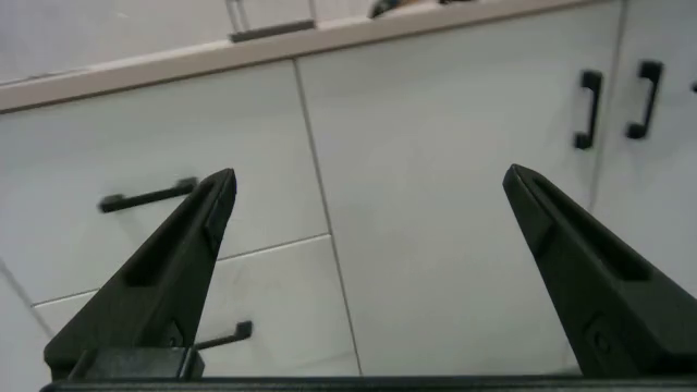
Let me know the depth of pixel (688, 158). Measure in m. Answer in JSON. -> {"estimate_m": 0.538}
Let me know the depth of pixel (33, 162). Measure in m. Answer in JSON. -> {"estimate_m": 0.372}
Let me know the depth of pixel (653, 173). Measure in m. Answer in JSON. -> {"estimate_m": 0.538}
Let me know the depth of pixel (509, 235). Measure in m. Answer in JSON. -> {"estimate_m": 0.530}
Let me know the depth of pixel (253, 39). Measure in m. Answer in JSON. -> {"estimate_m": 0.362}
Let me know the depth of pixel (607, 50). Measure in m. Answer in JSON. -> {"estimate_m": 0.443}
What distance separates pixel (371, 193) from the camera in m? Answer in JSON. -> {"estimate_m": 0.456}
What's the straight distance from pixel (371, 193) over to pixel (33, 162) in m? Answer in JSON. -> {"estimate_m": 0.372}
